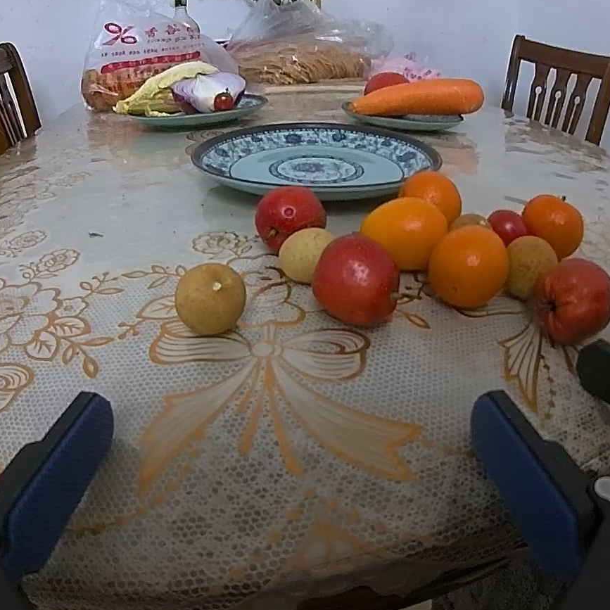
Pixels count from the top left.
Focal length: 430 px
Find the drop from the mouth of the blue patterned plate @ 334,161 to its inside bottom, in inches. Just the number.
0.6
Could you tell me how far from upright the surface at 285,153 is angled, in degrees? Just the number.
85
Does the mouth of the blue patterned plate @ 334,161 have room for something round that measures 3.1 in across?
Yes
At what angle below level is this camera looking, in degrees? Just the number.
35
